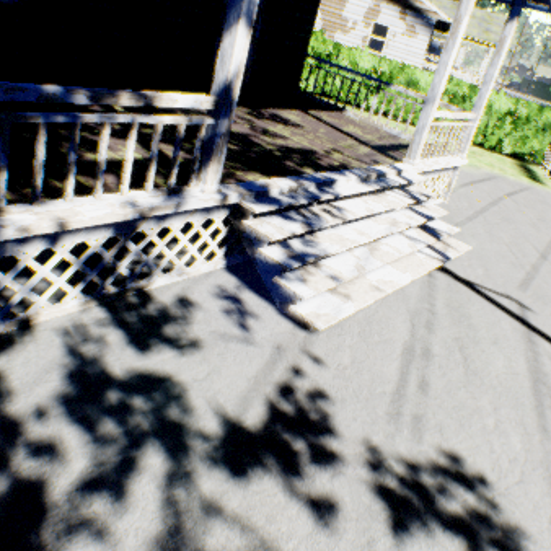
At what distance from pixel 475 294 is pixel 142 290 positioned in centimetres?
473

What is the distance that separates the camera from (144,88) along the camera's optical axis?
31.2 ft

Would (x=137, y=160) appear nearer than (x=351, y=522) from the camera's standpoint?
No

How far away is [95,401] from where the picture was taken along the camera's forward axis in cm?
425

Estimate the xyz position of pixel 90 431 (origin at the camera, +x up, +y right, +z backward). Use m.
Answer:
(-1.07, -1.28, -4.01)

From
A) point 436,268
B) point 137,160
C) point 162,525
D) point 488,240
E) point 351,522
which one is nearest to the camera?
point 162,525

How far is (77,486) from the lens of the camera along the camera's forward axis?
362 cm

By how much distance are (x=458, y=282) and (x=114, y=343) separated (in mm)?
5126

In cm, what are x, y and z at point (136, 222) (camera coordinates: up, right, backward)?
(54, -131, -516)

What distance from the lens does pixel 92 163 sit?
18.7ft

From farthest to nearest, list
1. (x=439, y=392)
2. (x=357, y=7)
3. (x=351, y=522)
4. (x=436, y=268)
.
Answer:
(x=357, y=7) → (x=436, y=268) → (x=439, y=392) → (x=351, y=522)

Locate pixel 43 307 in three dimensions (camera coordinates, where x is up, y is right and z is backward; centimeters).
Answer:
(-26, -209, -509)

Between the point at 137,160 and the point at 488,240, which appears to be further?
the point at 488,240

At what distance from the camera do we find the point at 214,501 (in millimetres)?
3717

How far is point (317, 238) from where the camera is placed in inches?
254

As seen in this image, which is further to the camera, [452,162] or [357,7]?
[357,7]

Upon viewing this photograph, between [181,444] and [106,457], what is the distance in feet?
1.68

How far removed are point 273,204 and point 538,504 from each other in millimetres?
3855

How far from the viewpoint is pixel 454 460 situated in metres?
4.50

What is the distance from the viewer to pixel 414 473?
4284 millimetres

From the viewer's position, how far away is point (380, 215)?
7783 millimetres

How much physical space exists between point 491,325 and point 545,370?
920 mm

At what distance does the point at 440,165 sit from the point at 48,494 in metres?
8.63
